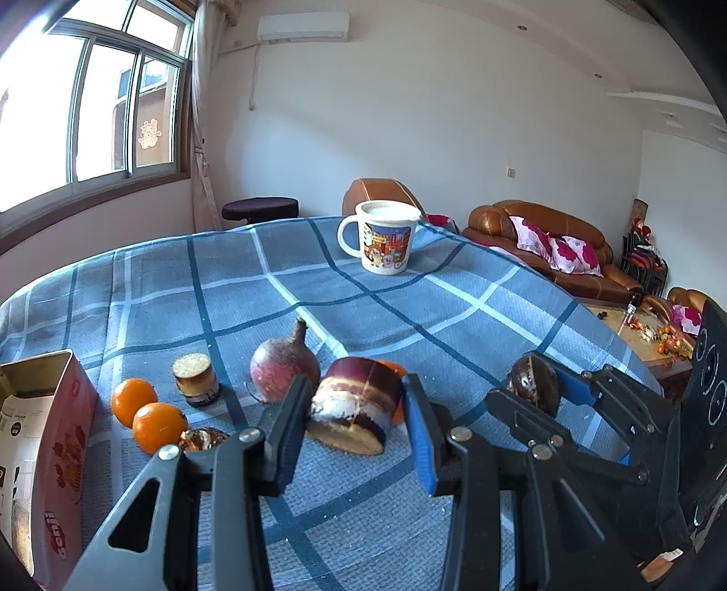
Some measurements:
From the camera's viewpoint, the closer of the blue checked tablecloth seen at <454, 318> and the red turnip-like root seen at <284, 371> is the red turnip-like root.
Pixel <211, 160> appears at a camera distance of 1.995 m.
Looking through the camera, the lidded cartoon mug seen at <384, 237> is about 0.380 m away.
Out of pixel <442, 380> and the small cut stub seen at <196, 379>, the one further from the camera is pixel <442, 380>.
